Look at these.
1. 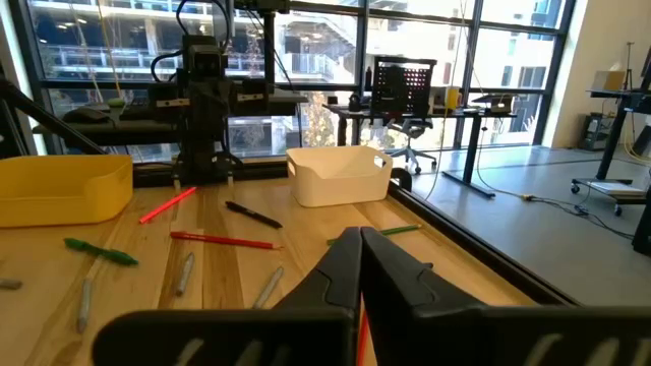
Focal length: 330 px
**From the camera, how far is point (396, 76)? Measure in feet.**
7.9 feet

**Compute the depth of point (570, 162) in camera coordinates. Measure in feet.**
13.5 feet

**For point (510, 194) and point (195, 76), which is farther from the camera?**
point (510, 194)

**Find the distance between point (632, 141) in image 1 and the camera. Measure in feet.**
12.0 feet

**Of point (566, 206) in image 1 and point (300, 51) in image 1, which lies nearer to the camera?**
point (566, 206) in image 1

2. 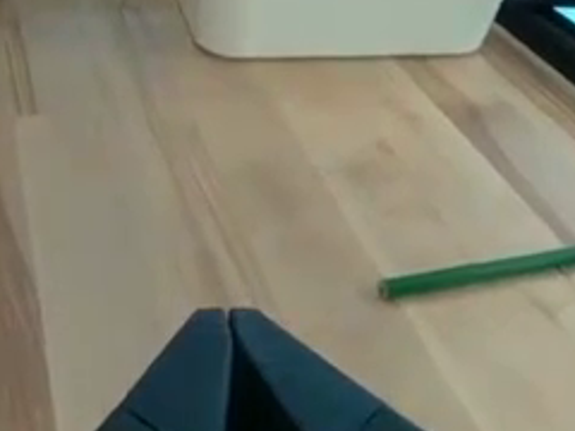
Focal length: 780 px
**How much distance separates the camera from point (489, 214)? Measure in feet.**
1.2 feet

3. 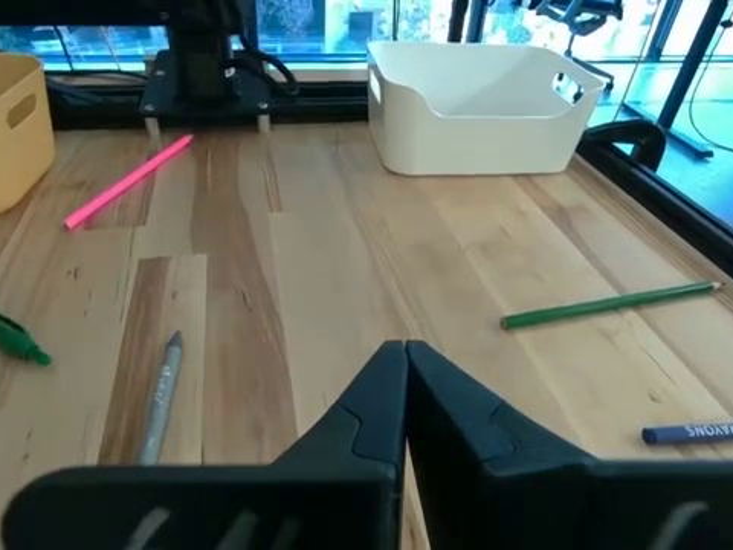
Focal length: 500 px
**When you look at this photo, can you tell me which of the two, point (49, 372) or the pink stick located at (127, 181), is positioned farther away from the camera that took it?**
the pink stick located at (127, 181)

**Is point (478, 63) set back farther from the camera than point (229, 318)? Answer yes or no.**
yes

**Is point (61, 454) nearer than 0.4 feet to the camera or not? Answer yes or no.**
no

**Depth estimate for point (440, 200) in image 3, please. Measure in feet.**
1.3 feet

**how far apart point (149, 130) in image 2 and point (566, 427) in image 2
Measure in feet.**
0.7 feet

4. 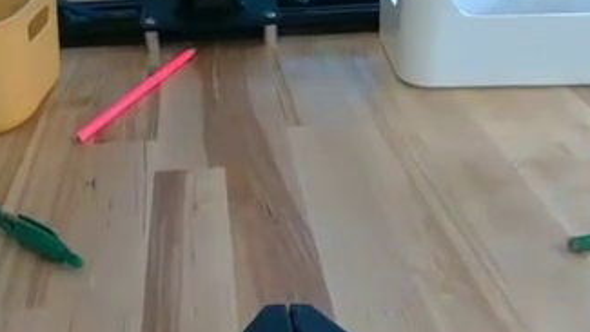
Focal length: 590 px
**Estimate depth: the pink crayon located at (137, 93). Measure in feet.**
1.5 feet

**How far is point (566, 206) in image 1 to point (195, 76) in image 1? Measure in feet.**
10.3 feet

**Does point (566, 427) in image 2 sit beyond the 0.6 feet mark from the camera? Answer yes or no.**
yes

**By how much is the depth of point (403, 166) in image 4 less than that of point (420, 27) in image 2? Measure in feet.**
0.3 feet

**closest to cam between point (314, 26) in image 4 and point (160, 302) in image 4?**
point (160, 302) in image 4

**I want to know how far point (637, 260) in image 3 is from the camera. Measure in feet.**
1.2 feet

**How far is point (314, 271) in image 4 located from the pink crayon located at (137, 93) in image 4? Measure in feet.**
0.7 feet

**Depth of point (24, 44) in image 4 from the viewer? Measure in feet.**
1.3 feet

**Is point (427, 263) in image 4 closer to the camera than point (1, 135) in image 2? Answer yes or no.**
yes

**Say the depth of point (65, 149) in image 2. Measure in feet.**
1.1 feet

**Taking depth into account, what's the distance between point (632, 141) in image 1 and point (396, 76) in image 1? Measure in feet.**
10.4 feet

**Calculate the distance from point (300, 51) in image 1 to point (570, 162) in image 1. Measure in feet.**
11.8 feet

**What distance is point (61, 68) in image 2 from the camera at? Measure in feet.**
1.3 feet

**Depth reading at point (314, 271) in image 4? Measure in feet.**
1.0 feet

